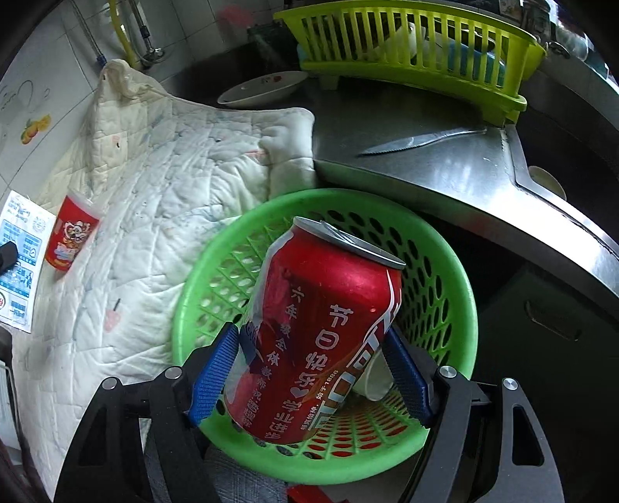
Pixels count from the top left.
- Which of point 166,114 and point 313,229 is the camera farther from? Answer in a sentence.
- The farther one is point 166,114.
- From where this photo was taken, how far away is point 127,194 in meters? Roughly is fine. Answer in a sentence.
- It's 0.29 meters away.
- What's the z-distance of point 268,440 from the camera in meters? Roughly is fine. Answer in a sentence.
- It's 0.09 meters away.
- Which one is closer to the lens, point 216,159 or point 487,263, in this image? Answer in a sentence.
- Point 487,263 is the nearer one.
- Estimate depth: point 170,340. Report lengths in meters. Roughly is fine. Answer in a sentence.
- I'd estimate 0.21 meters.
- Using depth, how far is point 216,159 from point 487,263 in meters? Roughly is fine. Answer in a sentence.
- It comes to 0.34 meters.
